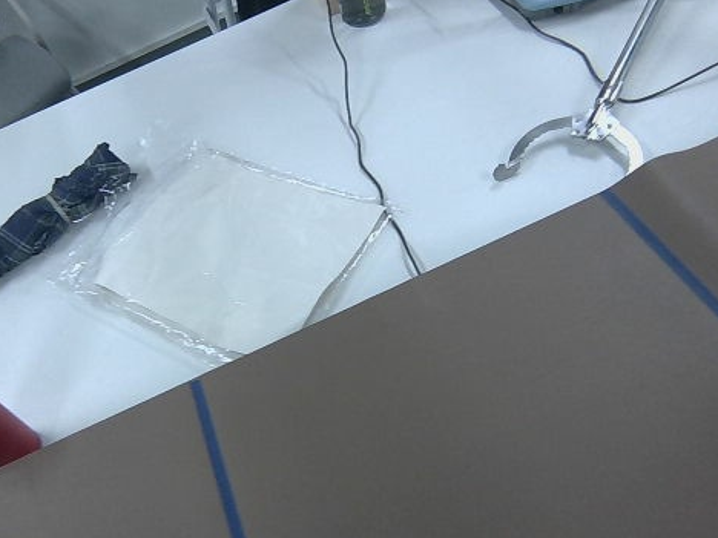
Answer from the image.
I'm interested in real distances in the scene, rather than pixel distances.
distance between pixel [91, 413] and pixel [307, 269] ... 279 mm
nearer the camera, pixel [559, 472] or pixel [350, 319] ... pixel [559, 472]
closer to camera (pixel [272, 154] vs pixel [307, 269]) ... pixel [307, 269]
